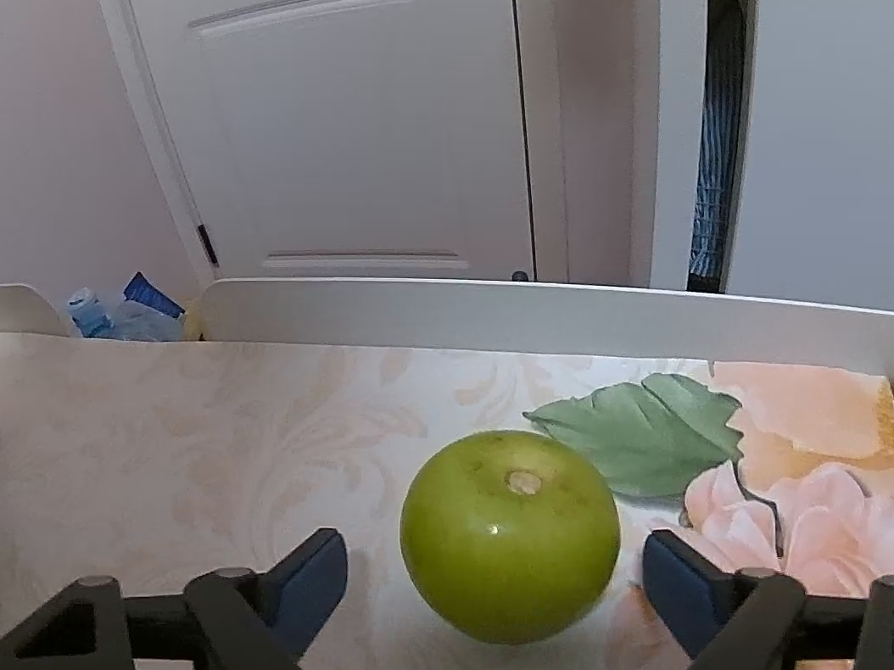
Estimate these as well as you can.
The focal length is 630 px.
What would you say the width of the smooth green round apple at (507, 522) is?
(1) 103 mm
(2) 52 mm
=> (2)
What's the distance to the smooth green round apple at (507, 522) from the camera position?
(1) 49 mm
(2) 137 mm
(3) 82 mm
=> (2)
